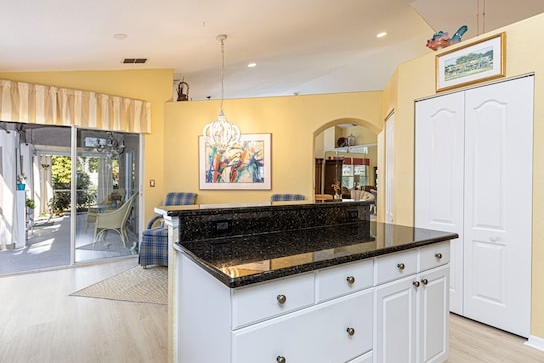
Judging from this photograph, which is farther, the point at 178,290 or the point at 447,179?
the point at 447,179

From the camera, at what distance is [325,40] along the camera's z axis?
4.83 m

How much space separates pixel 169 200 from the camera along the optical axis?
518cm

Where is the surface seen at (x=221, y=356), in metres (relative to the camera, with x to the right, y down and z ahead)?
(-0.20, 0.68, 1.19)

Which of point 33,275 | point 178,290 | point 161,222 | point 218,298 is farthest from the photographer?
point 161,222

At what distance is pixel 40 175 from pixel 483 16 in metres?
5.98

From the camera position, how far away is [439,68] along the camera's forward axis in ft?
9.69

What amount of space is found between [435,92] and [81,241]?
4.96 m

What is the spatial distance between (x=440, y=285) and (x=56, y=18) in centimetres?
381

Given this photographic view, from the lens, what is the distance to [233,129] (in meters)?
4.69

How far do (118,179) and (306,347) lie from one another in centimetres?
443

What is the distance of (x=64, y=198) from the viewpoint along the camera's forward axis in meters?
4.45

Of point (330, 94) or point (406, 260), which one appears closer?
point (406, 260)

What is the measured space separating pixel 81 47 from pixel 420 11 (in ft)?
13.8

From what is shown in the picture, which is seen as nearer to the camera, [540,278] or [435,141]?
[540,278]

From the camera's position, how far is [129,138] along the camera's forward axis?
502 centimetres

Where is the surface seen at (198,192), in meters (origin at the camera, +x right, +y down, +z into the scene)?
(-1.30, 0.20, 5.45)

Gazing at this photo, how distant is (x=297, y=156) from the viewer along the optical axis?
5316 millimetres

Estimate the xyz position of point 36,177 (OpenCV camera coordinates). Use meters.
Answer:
(-3.38, -0.06, 4.36)

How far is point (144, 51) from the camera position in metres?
4.14

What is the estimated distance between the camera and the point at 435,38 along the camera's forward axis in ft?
10.1

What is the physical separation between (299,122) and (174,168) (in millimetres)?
2301

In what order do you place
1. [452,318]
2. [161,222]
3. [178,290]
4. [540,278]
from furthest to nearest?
[161,222]
[452,318]
[540,278]
[178,290]
